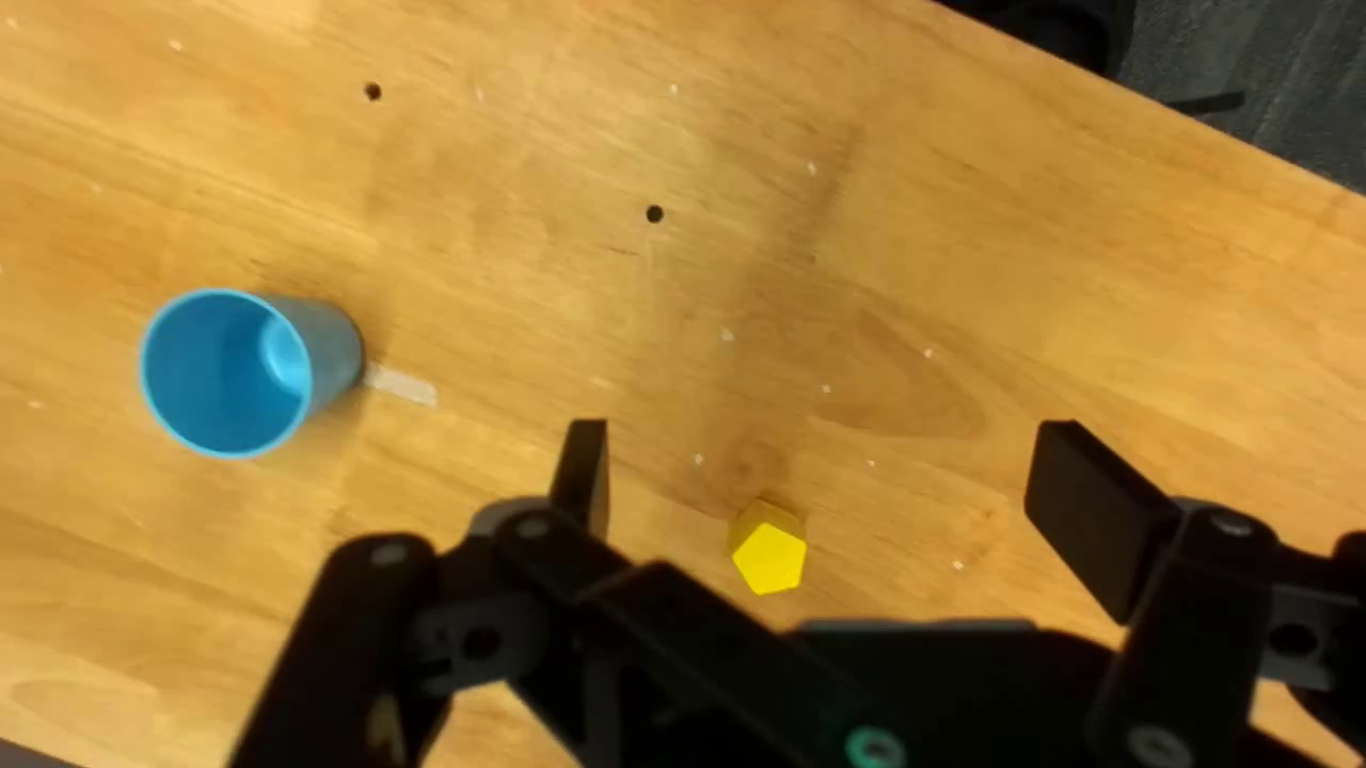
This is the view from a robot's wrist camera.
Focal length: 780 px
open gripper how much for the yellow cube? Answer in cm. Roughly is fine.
4

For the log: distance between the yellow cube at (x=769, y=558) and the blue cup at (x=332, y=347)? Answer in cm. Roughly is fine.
25

